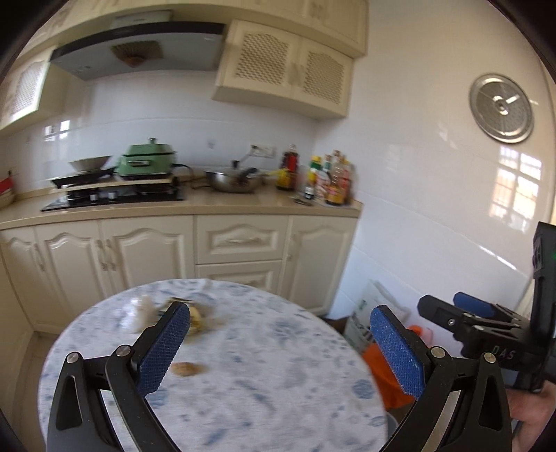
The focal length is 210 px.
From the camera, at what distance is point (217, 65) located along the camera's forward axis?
875 mm

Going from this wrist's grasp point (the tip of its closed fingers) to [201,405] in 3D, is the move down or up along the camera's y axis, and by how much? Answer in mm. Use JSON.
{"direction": "down", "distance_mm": 166}

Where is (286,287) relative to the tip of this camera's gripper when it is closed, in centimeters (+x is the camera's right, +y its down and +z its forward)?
(3.3, 20.3, 101.6)

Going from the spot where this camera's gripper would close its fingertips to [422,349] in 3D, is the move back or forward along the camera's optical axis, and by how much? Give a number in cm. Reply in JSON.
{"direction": "back", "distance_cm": 6.4}

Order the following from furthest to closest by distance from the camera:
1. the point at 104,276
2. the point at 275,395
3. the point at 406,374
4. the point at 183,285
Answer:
the point at 104,276 > the point at 183,285 > the point at 275,395 > the point at 406,374

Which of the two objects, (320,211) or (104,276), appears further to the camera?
(320,211)

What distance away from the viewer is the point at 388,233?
3.107 ft

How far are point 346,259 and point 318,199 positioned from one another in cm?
39.5

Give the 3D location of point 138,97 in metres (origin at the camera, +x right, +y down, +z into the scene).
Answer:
(-0.836, -0.862, 0.862)

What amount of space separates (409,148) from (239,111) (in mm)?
1003

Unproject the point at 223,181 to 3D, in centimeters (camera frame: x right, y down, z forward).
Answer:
(-26.5, -29.1, 97.8)

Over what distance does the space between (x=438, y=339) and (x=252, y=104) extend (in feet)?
5.27

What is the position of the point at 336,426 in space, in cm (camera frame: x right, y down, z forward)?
(7.1, 22.8, 19.2)

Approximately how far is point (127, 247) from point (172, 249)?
0.653 feet

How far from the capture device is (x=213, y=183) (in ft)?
3.30

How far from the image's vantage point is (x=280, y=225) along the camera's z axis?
97.6 cm

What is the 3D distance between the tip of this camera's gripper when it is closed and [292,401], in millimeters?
197

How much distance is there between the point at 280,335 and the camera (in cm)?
34.4

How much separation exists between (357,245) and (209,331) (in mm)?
994

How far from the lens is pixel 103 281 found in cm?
70.6

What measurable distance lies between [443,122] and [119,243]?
140.2 centimetres

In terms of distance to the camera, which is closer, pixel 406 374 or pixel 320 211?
pixel 406 374

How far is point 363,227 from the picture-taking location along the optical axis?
43.25 inches

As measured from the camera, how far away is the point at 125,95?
2.666ft

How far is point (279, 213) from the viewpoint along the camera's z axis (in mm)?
944

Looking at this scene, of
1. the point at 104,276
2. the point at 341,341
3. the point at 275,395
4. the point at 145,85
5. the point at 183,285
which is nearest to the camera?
the point at 275,395

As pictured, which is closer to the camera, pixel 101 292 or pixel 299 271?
pixel 101 292
